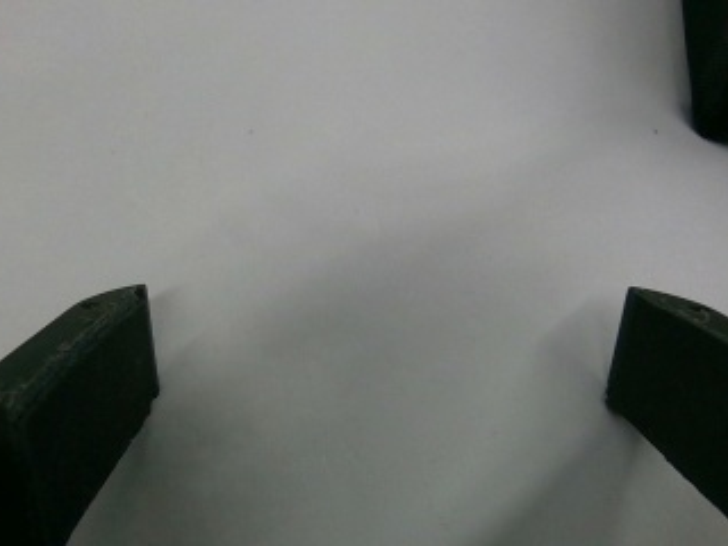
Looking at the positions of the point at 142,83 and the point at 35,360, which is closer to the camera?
the point at 35,360

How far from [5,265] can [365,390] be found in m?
0.080

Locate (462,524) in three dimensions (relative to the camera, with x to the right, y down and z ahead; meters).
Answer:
(0.016, 0.042, 0.083)

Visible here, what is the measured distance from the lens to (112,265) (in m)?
0.101

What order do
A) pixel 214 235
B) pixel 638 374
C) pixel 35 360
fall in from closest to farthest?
pixel 35 360, pixel 638 374, pixel 214 235

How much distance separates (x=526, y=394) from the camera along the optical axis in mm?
93

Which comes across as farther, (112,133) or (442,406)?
(112,133)

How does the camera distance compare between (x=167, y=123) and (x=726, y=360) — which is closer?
(x=726, y=360)

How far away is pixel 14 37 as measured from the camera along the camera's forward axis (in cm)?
14.1

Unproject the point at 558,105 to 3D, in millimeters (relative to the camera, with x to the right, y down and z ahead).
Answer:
(51, -44, 131)

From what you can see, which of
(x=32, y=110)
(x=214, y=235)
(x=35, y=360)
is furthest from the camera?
(x=32, y=110)

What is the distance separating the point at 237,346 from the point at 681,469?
0.076 metres

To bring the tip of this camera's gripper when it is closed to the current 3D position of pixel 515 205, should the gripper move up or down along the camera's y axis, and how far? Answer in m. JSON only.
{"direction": "up", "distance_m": 0.023}

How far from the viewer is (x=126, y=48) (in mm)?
139

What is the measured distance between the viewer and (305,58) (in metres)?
0.139

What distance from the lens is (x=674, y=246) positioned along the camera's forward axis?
10.8 centimetres

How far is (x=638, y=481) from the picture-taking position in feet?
0.287

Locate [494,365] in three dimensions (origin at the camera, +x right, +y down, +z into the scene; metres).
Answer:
(0.025, 0.018, 0.096)

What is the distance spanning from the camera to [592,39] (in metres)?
0.146

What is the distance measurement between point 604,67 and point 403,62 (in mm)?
55

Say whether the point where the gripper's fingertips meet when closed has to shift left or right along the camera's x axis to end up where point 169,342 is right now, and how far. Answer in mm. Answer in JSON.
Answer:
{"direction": "left", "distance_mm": 42}

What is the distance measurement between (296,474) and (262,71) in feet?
0.345

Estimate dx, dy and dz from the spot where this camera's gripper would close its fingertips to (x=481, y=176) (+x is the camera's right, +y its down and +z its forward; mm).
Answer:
(24, -30, 3)

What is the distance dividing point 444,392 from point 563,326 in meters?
0.028

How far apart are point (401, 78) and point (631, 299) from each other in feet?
0.275

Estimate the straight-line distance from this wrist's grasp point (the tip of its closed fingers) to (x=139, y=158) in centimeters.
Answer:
6.8

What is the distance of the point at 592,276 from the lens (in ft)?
0.343
